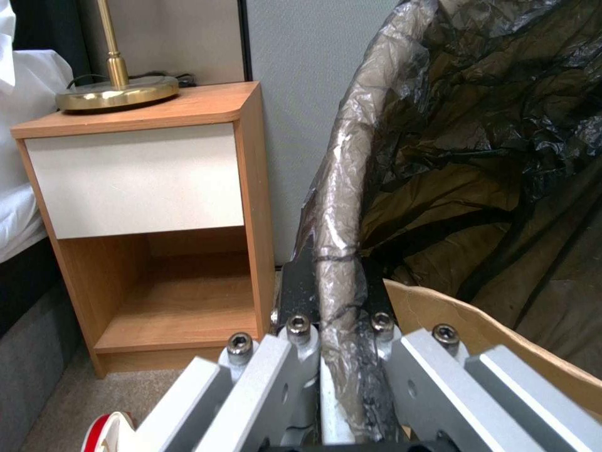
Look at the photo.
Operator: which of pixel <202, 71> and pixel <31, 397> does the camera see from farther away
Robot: pixel <202, 71>
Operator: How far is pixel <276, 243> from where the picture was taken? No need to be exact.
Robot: 92 cm
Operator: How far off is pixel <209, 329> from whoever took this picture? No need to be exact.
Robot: 69 cm
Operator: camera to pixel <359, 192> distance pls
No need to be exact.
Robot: 12 cm
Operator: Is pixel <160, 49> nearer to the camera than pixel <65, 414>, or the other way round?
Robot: pixel <65, 414>
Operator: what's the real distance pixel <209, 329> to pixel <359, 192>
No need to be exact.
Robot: 63 cm
